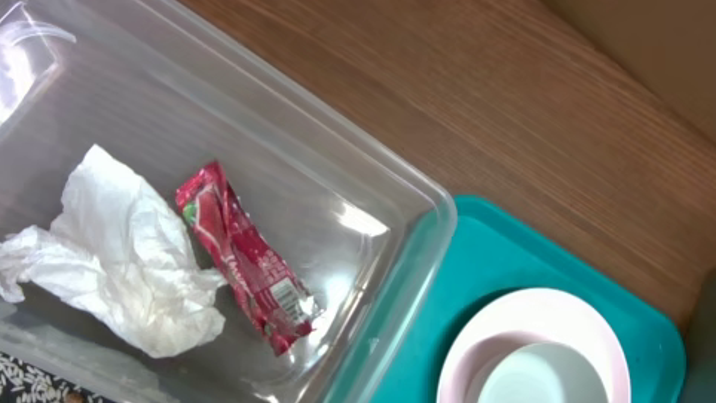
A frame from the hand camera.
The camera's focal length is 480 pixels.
Width-wise, the red wrapper comes in at 1.4 inches.
